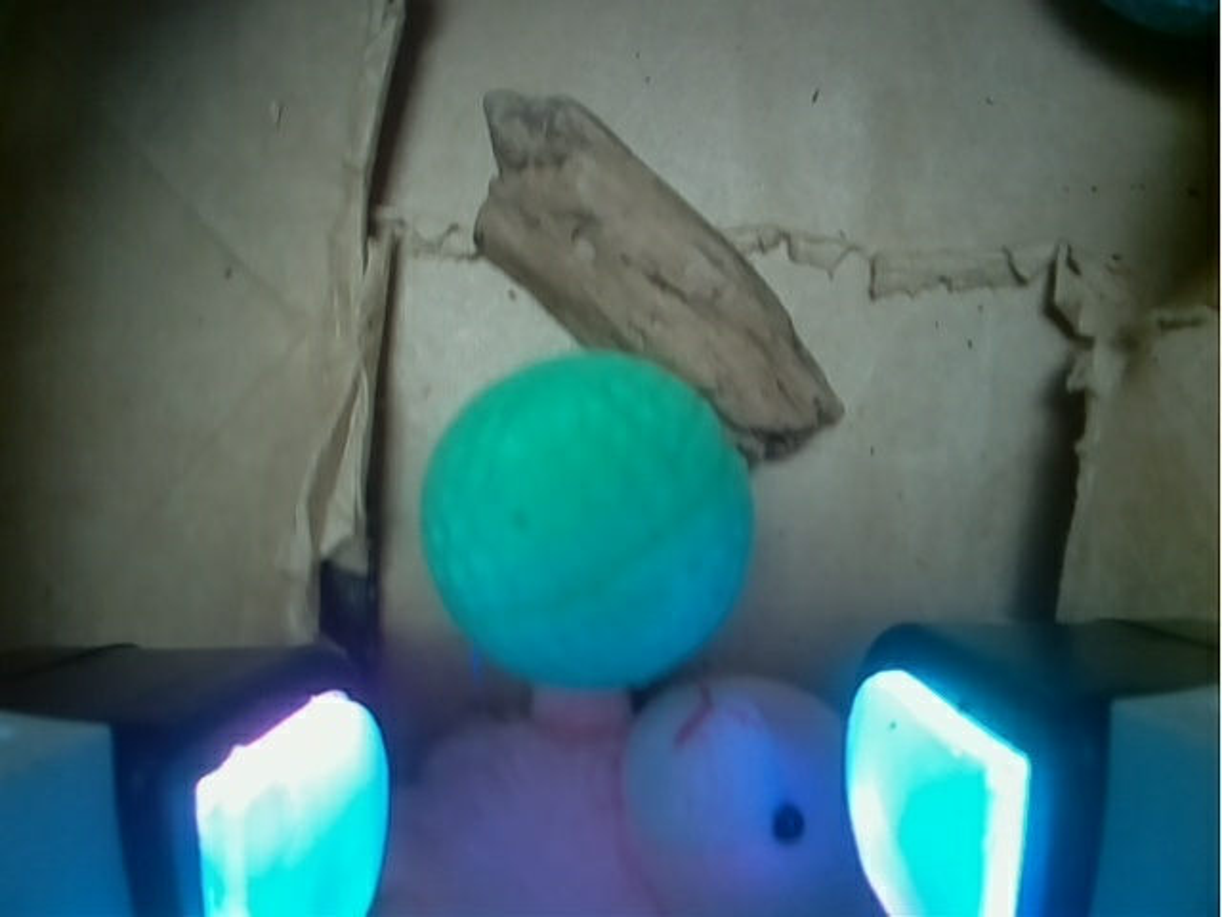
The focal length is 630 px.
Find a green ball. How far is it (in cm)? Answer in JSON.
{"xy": [587, 495], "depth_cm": 5.9}
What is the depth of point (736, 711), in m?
0.07
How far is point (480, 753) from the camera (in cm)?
8.1
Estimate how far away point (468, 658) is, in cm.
9.6
